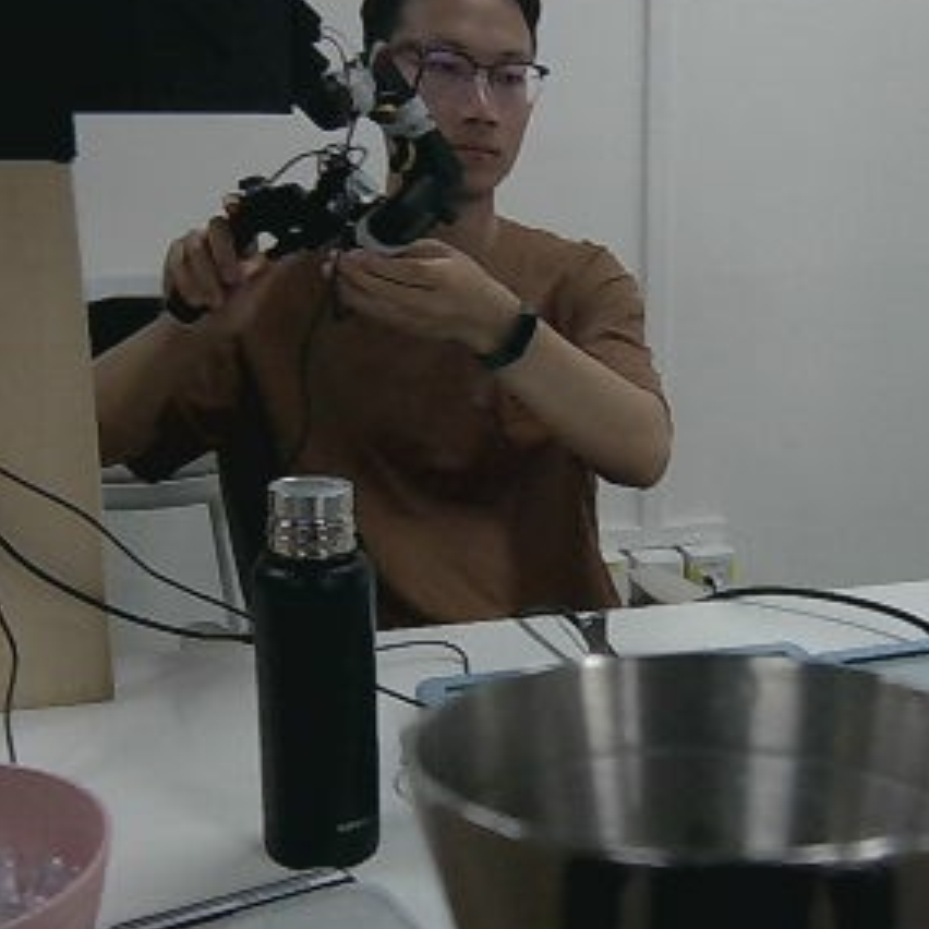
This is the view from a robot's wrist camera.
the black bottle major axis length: 225 mm.
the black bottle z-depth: 846 mm.
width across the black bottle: 66 mm.
